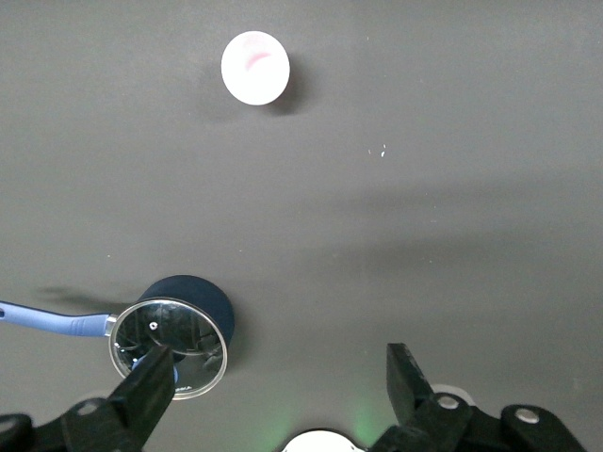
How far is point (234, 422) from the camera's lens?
0.677 m

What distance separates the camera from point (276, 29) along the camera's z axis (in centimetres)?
46.5

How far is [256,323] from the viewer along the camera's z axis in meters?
0.606

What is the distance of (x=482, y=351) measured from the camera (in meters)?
0.611

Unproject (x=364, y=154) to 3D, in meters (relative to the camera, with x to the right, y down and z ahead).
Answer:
(0.084, -0.105, 0.512)

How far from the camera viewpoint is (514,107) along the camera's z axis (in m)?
0.486

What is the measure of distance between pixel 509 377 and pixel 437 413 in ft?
2.127

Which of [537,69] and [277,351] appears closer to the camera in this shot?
[537,69]

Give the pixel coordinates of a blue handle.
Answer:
(51, 320)

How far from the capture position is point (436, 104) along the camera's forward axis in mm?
487

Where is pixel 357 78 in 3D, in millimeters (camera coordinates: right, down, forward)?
(70, -200, 480)

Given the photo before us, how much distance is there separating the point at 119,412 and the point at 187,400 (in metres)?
0.629

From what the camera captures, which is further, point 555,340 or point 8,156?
point 555,340

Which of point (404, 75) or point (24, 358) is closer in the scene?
point (404, 75)

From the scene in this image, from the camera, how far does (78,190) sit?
541 mm

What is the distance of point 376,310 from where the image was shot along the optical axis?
23.29 inches

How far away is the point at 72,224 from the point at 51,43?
9.91 inches

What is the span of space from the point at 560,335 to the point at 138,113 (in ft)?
2.428
